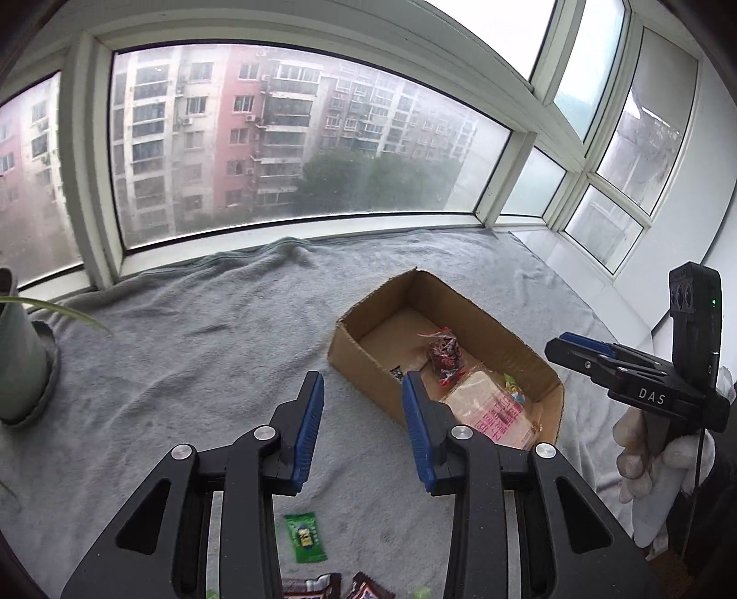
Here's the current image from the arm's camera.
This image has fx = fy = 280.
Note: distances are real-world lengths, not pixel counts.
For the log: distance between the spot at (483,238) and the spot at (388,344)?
roughly 0.519m
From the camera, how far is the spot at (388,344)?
roughly 0.343m
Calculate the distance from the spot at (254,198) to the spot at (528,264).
roughly 0.688m
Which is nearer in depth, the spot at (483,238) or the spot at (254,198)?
the spot at (254,198)
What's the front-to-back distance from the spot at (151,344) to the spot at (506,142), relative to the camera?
roughly 0.353m
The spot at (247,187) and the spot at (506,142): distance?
roughly 0.663m
